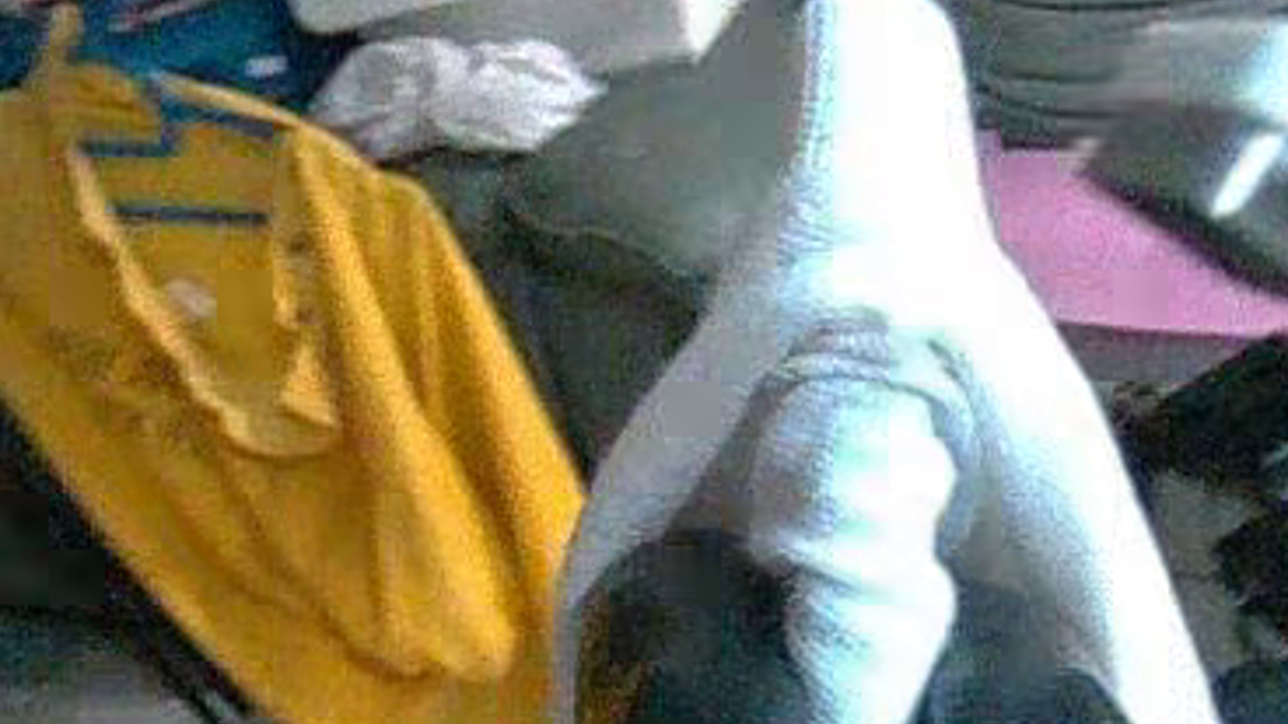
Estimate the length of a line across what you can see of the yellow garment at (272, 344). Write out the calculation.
True size ≈ 31.4 cm
Opposite edges: (105, 534), (414, 186)
Size in the image = √((414 − 105)² + (534 − 186)²) = 465 px
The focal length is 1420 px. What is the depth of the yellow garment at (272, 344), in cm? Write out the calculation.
Depth = focal length × true size ÷ size in the image = 1420 × 31.4 ÷ 465 = 95.9 cm
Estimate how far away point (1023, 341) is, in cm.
9.0
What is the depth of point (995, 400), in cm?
8.8
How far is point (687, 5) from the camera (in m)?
1.183
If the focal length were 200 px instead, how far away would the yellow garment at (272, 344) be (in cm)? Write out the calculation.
Depth = focal length × true size ÷ size in the image = 200 × 31.4 ÷ 465 = 13.5 cm
